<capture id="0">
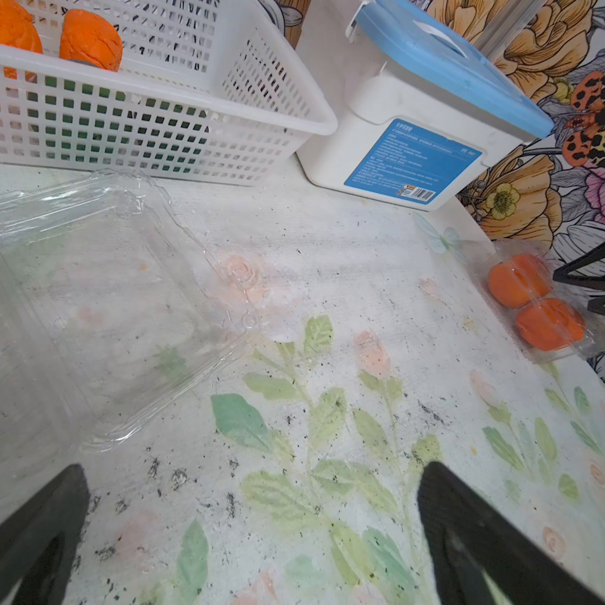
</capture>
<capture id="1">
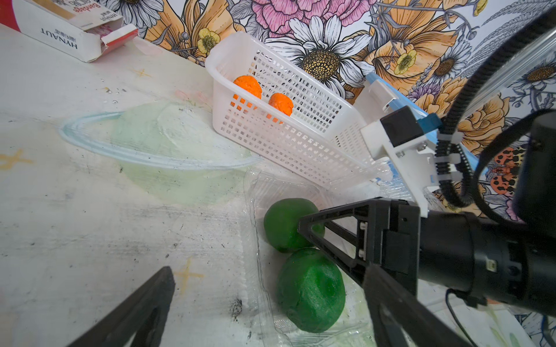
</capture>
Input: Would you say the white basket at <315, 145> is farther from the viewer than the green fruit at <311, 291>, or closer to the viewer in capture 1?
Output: Farther.
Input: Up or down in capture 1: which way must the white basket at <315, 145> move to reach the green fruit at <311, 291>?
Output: Down.
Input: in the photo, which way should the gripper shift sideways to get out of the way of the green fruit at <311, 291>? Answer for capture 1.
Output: Left.
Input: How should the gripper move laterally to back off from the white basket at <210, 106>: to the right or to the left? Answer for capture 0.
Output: Right.
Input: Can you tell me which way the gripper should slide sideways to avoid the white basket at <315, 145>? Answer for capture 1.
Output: Left.
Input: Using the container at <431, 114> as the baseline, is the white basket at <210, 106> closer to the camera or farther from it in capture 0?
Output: Closer.
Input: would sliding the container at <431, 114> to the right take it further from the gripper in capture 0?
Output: Yes.
